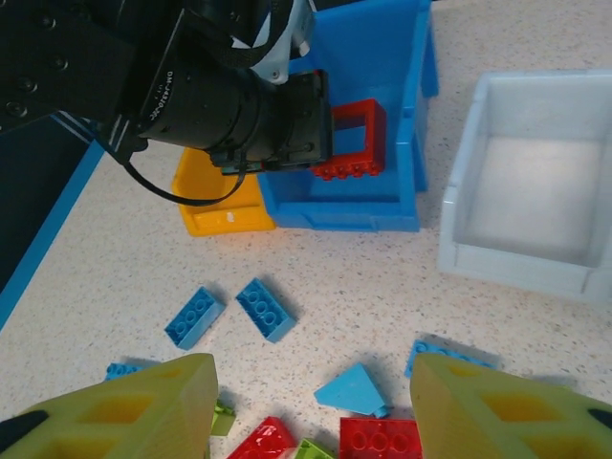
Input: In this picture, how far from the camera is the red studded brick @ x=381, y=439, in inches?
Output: 11.3
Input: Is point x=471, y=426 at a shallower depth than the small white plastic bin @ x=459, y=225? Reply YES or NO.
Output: YES
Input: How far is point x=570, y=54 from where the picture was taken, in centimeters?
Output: 40.6
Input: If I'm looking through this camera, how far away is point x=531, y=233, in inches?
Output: 13.1
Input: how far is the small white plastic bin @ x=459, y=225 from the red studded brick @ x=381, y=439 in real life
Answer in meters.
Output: 0.186
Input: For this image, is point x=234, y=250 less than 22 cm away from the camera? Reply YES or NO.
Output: NO
